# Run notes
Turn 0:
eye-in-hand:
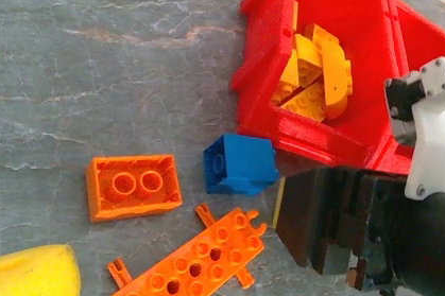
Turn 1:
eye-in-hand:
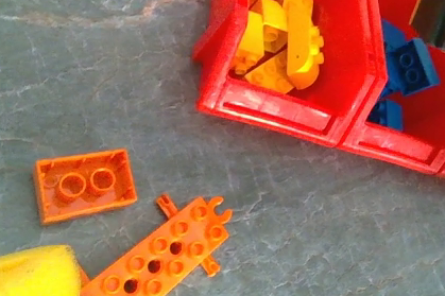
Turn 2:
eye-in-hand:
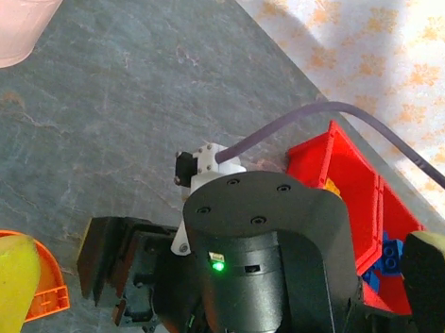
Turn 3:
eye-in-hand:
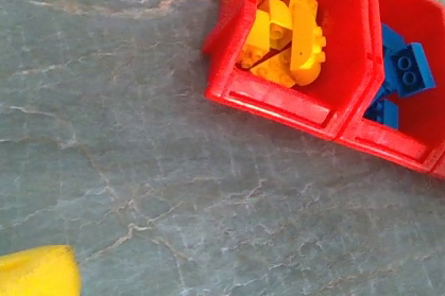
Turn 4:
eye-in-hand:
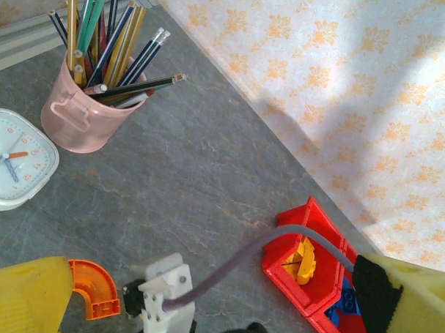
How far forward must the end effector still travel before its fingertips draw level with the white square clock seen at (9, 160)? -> 19.6 centimeters
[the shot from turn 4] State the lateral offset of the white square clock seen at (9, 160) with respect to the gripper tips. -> left: 20.9 centimeters
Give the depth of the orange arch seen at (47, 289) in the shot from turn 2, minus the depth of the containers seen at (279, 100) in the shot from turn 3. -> -6.1 centimeters
